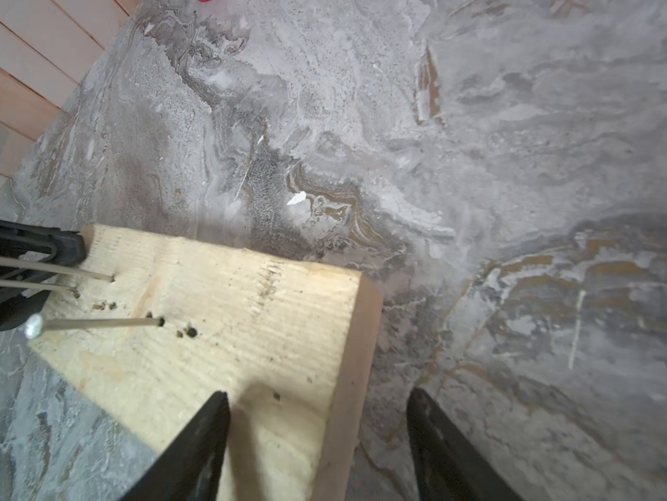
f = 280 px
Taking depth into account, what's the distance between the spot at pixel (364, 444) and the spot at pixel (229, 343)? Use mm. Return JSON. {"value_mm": 66}
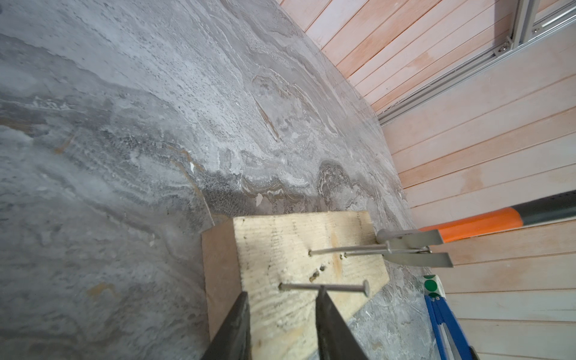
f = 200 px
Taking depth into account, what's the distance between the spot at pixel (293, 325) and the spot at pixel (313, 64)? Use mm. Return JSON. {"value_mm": 418}
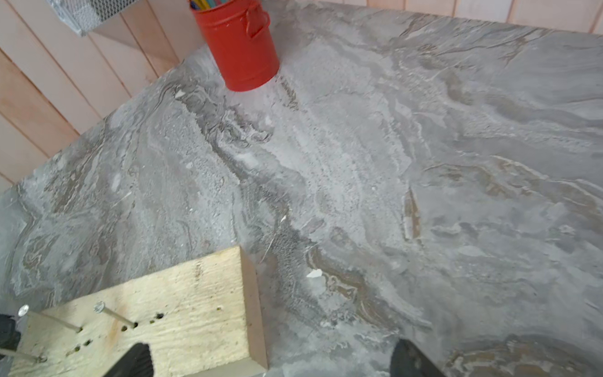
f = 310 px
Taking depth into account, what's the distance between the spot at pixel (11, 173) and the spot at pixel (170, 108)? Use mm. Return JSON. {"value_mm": 310}
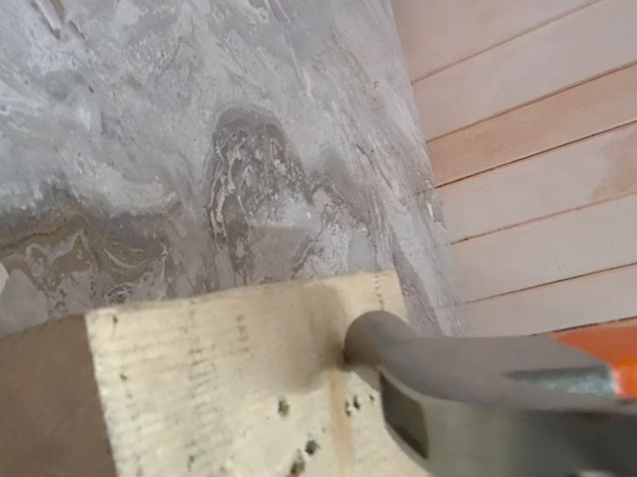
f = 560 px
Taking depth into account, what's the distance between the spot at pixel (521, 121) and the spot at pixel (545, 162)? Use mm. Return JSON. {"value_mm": 49}
